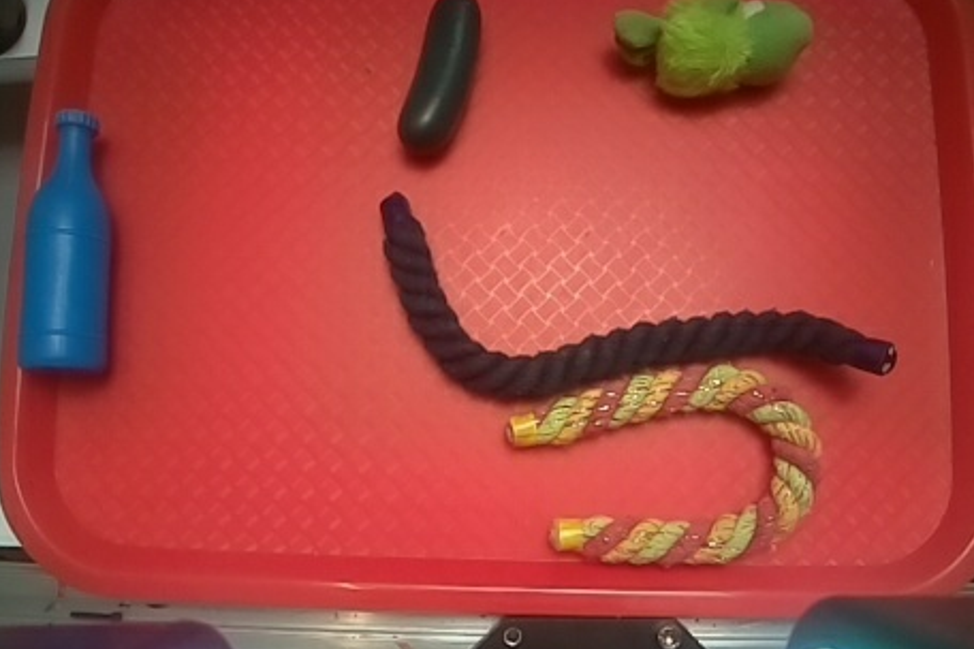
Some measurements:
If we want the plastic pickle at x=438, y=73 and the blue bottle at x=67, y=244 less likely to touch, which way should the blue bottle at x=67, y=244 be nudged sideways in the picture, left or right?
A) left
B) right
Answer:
A) left
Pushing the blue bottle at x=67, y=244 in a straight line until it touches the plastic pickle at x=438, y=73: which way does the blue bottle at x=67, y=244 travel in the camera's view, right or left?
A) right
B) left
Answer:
A) right
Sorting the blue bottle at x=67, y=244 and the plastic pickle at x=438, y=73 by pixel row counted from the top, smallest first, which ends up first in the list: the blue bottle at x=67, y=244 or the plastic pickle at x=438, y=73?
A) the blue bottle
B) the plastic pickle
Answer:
B) the plastic pickle
